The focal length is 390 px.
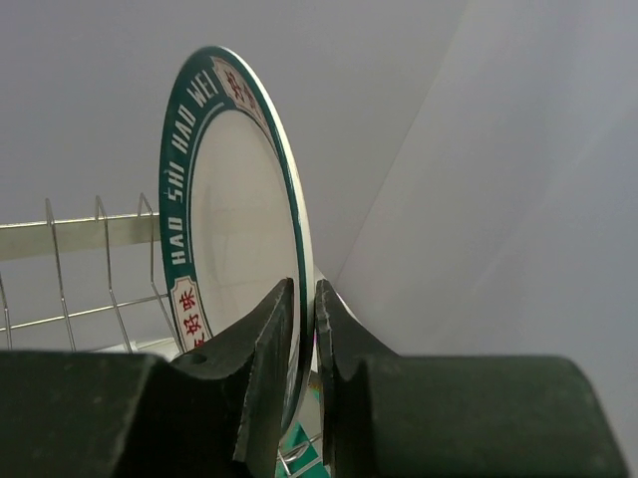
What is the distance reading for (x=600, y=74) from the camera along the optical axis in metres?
0.439

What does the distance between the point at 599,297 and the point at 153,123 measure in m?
0.554

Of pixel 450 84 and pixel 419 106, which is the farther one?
pixel 419 106

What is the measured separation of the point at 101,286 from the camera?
51.3 centimetres

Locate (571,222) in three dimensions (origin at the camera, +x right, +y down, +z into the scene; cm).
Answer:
(31.5, -2.8, 48.2)

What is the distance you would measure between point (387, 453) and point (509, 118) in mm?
585

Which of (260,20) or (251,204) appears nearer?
(251,204)

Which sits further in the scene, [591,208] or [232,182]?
[591,208]

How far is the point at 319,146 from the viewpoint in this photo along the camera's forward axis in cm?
57.0

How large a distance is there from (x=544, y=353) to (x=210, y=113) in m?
0.534

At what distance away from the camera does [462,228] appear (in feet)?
1.970

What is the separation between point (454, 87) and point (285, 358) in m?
0.570

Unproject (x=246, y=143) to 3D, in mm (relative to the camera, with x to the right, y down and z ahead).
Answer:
(-37, -51, 197)

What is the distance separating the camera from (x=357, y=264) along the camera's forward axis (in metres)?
0.797

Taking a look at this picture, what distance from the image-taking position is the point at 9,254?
0.243 meters

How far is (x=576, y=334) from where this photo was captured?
0.496m

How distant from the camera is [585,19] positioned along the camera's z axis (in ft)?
1.455
